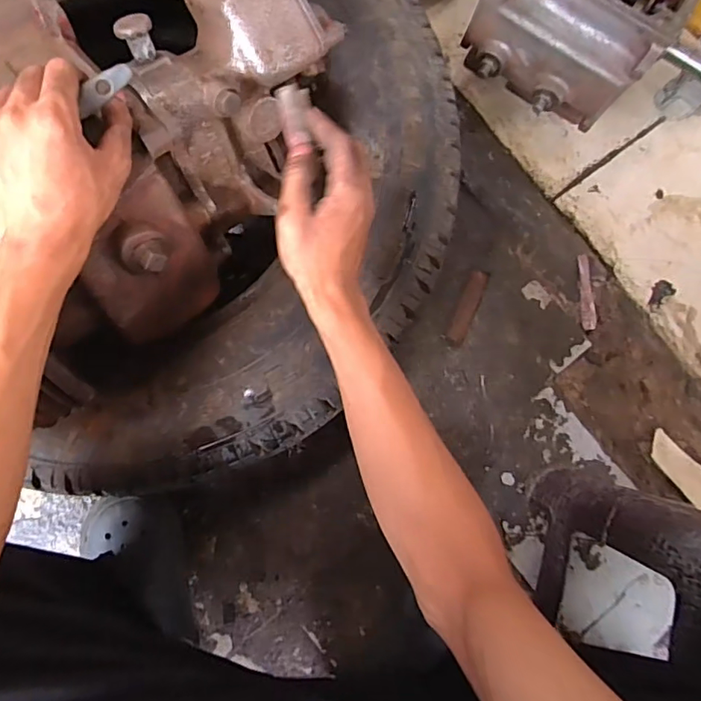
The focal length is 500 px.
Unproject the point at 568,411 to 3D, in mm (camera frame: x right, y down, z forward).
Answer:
(285, 77, 690)

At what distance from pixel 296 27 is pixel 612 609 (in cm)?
76.5

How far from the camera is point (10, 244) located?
30.5 centimetres

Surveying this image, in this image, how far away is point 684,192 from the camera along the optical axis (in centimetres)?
74.9

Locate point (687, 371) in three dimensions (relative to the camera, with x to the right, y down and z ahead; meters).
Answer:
(0.461, 0.025, 0.726)

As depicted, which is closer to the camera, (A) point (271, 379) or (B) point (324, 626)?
(A) point (271, 379)

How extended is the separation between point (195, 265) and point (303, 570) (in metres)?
0.420

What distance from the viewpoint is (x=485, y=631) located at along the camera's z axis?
1.082 feet

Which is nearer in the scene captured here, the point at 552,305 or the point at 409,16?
the point at 409,16

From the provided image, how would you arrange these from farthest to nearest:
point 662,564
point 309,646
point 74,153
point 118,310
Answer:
1. point 309,646
2. point 662,564
3. point 118,310
4. point 74,153

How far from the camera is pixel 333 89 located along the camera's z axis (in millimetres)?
530

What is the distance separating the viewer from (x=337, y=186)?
35.3 centimetres

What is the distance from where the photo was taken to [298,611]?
0.640m

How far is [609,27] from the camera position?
541 millimetres

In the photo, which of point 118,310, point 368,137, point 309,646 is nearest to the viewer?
point 118,310

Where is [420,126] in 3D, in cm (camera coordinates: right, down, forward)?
(7.0, -23.1, 50.3)

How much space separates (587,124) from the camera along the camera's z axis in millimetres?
636

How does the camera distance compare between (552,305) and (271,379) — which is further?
(552,305)

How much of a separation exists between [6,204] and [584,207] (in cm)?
71.2

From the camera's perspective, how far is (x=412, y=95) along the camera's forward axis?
50.2cm

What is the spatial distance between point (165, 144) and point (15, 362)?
19.2 centimetres

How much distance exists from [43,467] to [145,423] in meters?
0.102

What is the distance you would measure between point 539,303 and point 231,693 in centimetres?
56.3
